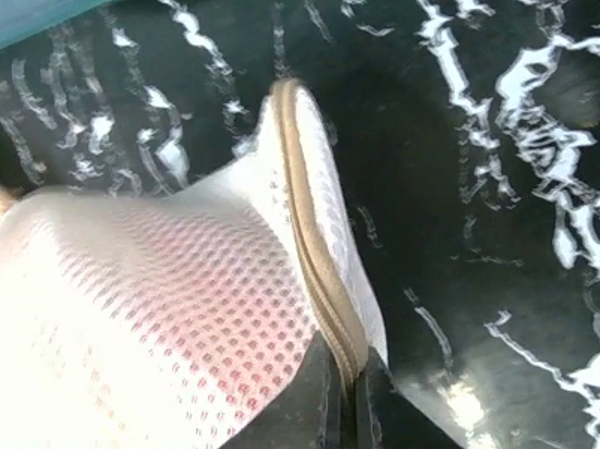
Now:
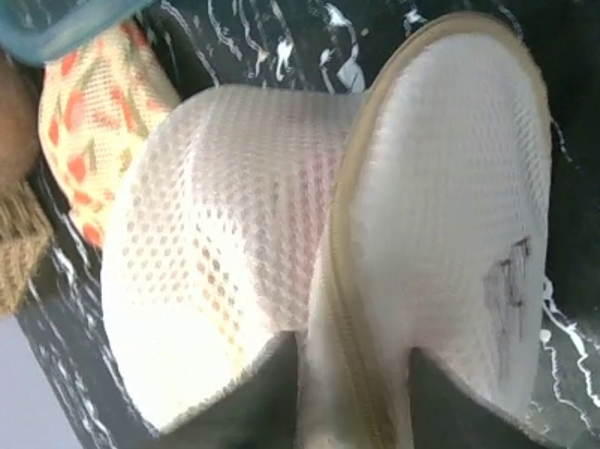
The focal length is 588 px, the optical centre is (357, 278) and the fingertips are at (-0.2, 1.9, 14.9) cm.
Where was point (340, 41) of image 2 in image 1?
[162, 122]
